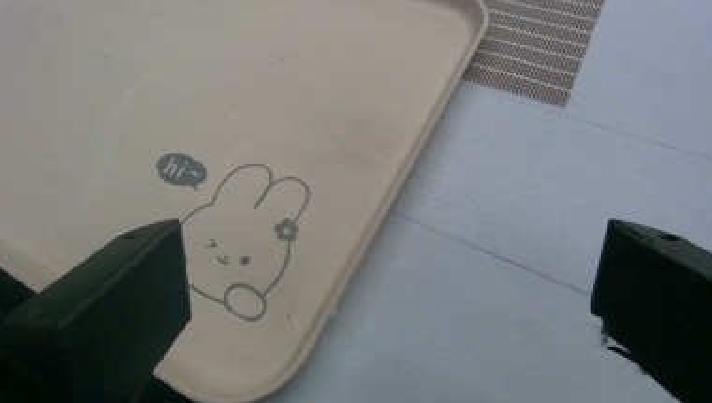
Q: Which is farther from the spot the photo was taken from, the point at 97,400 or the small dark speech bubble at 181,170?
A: The small dark speech bubble at 181,170.
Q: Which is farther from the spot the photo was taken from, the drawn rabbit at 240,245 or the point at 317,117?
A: The point at 317,117.
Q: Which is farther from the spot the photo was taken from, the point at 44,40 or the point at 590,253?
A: The point at 44,40.
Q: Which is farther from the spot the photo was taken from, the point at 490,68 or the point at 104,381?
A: The point at 490,68.
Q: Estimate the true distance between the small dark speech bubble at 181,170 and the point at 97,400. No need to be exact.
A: 7 in.
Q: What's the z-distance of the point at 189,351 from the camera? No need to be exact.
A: 7 in.
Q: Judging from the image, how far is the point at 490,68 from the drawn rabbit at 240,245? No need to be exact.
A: 7 in.
